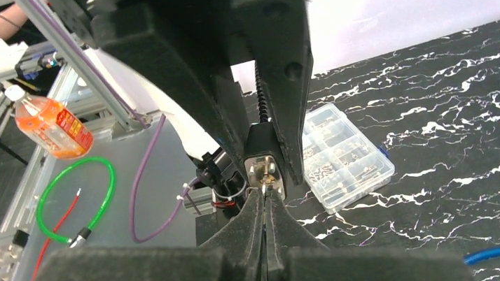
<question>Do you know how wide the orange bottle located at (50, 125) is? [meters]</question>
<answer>Approximately 0.11 meters.</answer>
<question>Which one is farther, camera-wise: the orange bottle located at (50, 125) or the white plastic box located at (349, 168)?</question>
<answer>the orange bottle</answer>
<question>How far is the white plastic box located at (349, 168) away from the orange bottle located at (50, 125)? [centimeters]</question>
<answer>That's roughly 65 centimeters.</answer>
